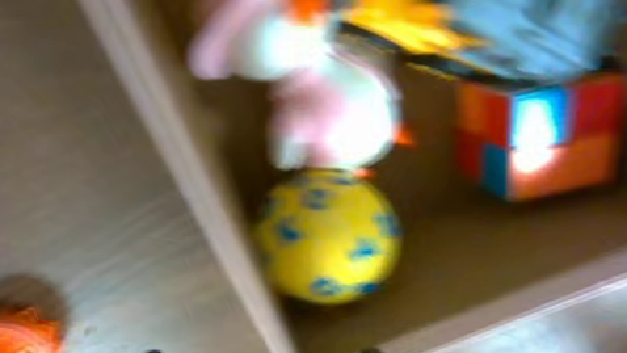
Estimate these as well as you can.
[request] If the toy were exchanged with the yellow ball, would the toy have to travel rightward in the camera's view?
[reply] no
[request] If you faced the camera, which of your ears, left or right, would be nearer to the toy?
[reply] left
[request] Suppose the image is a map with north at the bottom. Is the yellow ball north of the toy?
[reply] yes
